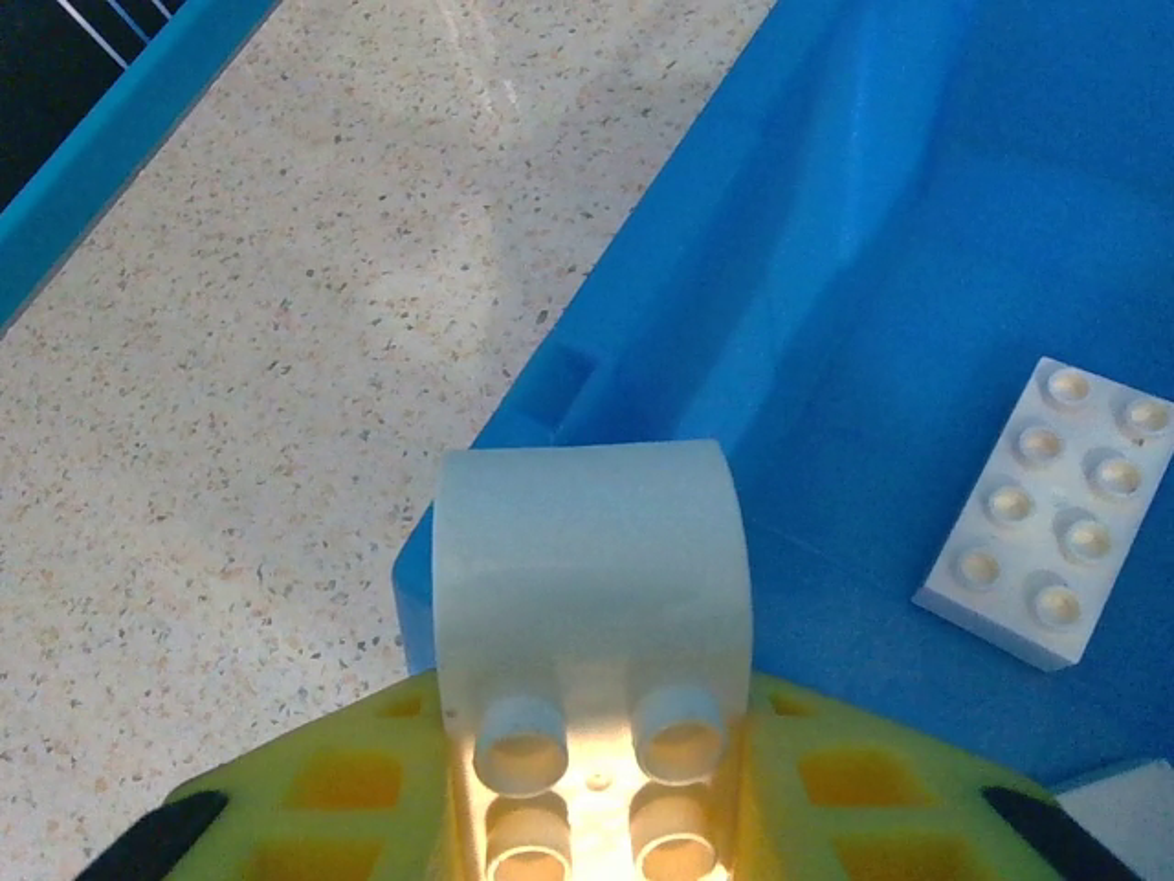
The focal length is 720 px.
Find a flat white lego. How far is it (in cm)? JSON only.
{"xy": [1050, 514], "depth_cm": 15.4}
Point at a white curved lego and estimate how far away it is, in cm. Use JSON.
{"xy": [597, 588], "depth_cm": 7.2}
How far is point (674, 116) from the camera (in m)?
0.258
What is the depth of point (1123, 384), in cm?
17.7
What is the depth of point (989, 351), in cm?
18.7
